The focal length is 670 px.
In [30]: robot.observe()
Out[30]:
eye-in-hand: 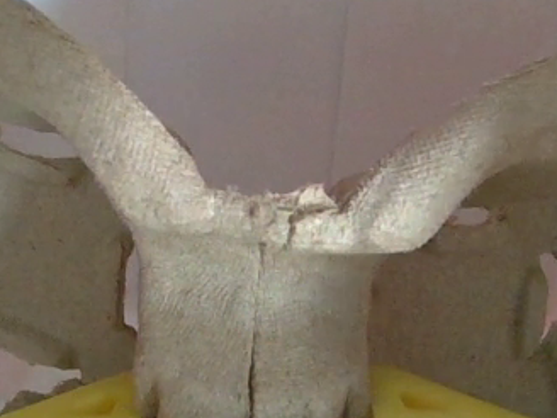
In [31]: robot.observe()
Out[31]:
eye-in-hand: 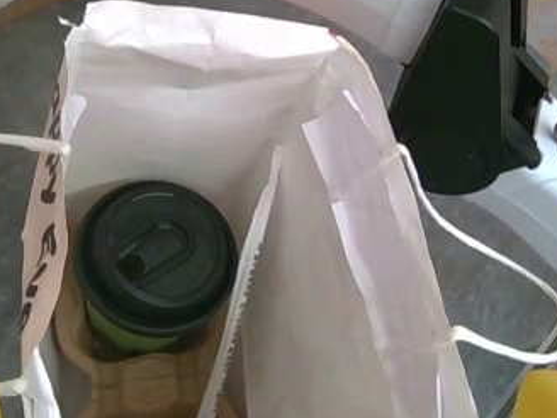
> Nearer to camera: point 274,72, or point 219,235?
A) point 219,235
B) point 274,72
B
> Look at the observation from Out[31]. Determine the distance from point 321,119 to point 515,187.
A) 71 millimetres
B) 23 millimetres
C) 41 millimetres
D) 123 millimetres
D
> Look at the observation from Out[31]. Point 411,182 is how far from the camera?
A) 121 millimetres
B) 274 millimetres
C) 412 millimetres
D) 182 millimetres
B
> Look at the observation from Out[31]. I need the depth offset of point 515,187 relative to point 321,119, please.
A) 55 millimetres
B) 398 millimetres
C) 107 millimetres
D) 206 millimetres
A
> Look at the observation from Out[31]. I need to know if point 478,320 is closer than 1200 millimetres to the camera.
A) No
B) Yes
B
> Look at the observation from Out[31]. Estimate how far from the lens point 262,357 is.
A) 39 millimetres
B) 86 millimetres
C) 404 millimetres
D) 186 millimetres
C
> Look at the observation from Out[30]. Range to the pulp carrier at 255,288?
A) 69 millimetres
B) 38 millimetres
A
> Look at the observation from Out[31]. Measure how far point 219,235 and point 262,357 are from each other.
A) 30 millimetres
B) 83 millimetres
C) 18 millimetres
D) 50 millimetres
B
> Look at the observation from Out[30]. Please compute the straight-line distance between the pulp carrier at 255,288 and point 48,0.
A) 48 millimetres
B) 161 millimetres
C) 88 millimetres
B
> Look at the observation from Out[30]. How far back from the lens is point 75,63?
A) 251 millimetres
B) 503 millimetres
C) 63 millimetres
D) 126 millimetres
C
